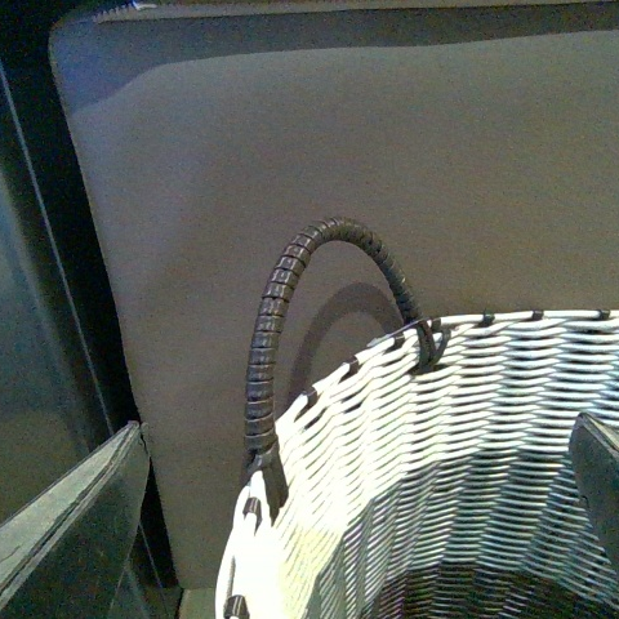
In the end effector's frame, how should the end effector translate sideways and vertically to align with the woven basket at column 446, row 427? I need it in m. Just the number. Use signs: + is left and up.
(-0.087, -0.167)
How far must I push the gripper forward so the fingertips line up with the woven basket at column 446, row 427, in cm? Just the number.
18.5
